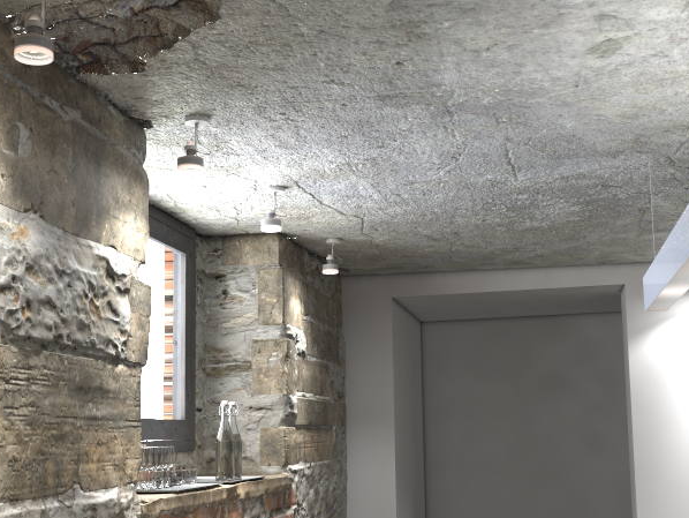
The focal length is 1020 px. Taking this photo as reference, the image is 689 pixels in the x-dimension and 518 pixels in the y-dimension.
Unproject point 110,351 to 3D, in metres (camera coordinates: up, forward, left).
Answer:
(-0.24, 2.67, 0.62)

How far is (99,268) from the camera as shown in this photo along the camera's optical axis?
2.64 meters

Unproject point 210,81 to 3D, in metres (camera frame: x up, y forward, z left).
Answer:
(0.46, 2.65, 0.35)

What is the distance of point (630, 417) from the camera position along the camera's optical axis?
5.56 metres

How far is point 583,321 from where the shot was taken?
6.96m

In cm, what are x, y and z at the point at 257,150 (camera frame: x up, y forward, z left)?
(35, 330, 28)

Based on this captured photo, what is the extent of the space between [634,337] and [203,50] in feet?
12.4

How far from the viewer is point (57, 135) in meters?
2.47

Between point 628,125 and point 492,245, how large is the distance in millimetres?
1968

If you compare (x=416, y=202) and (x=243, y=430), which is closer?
(x=416, y=202)

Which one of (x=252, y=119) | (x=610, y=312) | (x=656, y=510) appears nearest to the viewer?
(x=252, y=119)

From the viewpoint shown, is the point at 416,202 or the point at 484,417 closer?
the point at 416,202

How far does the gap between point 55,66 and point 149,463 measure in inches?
50.3

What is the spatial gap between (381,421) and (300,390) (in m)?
1.12

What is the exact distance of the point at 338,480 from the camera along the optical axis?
5480 millimetres

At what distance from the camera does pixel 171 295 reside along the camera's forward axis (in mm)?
4264

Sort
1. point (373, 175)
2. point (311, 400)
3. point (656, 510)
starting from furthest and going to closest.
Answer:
point (656, 510)
point (311, 400)
point (373, 175)

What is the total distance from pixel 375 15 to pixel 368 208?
1.93 meters

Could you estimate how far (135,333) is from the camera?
2.84m

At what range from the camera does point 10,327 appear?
2.18 m

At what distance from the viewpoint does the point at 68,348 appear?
8.05 feet

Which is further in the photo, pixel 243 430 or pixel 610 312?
pixel 610 312

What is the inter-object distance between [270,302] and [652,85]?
2.24 m
